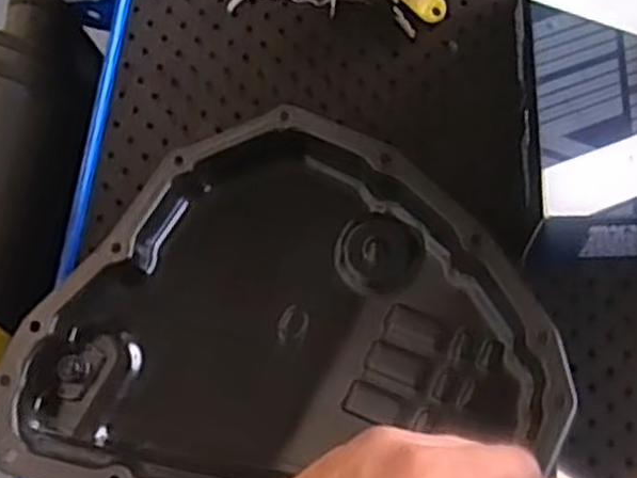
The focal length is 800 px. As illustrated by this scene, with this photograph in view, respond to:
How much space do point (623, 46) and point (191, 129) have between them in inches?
10.85

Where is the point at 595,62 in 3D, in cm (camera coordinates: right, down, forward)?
(15.7, -10.0, 44.2)

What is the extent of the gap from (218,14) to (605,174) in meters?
0.29

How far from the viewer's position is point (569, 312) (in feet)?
1.57

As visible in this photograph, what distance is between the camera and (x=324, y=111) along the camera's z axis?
537 mm

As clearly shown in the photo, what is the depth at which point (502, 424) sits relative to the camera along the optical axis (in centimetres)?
42.4

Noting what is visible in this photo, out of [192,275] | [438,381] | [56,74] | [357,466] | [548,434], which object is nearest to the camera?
[357,466]

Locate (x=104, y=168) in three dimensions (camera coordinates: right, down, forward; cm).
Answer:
(-13.4, -4.4, 54.0)

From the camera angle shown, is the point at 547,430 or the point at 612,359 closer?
the point at 547,430

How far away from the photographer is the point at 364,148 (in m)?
0.48

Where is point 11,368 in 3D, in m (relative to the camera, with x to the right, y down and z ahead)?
(-0.170, 0.074, 0.472)

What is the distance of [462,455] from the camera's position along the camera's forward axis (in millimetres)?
279

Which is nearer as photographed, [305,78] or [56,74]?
[305,78]

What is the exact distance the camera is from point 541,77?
0.44 m

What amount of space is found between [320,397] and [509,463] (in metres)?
0.20

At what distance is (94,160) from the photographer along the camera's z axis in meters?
0.54

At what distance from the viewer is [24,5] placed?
62.1 cm

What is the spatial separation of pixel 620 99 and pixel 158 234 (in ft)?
0.94

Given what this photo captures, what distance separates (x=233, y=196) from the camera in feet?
1.71

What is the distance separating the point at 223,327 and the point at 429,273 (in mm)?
131

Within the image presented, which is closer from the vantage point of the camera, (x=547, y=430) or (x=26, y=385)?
(x=547, y=430)

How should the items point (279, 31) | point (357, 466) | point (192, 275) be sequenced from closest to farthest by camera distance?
point (357, 466) → point (192, 275) → point (279, 31)

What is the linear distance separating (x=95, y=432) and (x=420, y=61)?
314 mm
